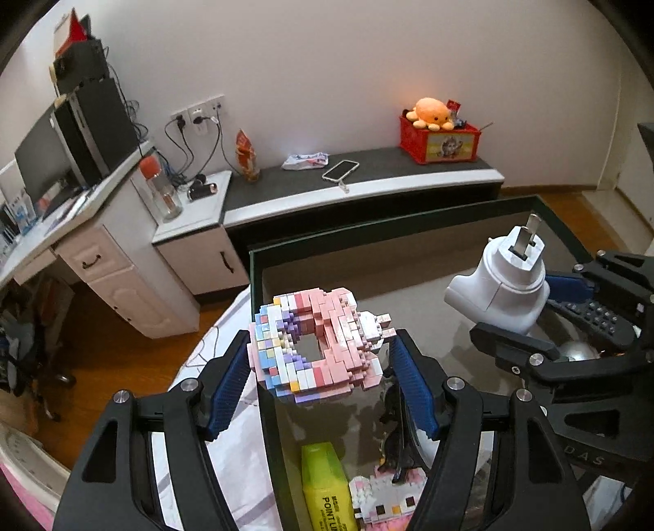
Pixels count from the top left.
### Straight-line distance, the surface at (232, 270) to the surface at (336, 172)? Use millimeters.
564 mm

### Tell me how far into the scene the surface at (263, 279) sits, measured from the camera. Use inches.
6.7 in

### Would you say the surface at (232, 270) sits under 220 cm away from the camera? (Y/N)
Y

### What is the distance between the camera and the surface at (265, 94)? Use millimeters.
809 mm

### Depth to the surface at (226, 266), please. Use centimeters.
94.9 cm

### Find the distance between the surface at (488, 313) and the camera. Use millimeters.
106 mm

